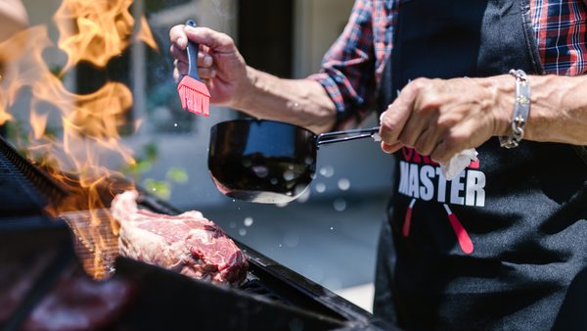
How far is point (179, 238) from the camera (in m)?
1.13
